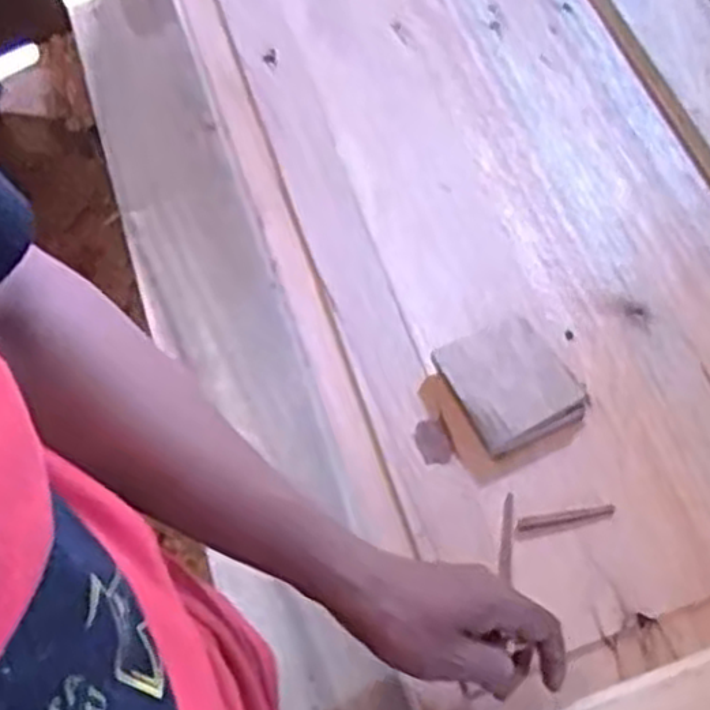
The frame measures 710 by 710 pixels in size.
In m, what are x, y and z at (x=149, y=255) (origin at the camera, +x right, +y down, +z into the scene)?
(-0.164, -0.081, 0.823)

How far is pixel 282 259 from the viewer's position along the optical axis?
819 millimetres

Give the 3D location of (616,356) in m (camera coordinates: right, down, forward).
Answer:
(0.209, 0.001, 0.737)

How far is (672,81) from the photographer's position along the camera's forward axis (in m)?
0.918

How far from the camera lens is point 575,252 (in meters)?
0.802

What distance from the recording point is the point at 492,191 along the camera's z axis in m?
0.855

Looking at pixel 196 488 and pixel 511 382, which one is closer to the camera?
pixel 196 488

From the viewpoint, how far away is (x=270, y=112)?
0.932 m

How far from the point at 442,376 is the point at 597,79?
404mm

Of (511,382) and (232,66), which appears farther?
(232,66)

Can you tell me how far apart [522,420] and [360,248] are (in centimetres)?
22.5

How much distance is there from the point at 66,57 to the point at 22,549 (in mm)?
876

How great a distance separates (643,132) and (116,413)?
607 mm

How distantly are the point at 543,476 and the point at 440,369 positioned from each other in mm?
114

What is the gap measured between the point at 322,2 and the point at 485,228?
351 mm

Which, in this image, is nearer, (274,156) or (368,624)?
(368,624)

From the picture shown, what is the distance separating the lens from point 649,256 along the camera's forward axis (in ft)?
2.612

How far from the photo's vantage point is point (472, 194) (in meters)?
0.853

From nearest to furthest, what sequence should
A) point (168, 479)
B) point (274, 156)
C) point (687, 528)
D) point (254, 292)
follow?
point (168, 479) → point (687, 528) → point (254, 292) → point (274, 156)

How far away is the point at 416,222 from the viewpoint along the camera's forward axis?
84.1cm

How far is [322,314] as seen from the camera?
2.591ft

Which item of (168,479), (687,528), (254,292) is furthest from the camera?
(254,292)

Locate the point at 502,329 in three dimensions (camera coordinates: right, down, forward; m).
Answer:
(0.116, -0.021, 0.738)
